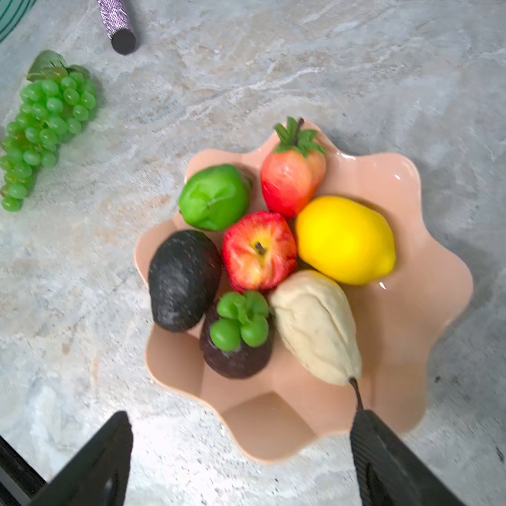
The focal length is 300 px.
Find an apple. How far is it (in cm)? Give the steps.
Location: (260, 248)
Opposite edges: (224, 262), (295, 241)
Apparent span = √((295 - 224)² + (262 - 241)²) = 74 px
Physical span ≈ 6.0 cm
Distance from the camera = focal length × physical span / apparent span = 300 × 6.0 / 74 = 24.3 cm
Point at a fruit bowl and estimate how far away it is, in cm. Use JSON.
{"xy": [280, 409], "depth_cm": 22.7}
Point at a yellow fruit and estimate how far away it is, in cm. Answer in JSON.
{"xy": [346, 246], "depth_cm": 22.7}
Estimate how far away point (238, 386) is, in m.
0.240
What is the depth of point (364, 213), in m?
0.229
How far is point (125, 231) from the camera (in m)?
0.351
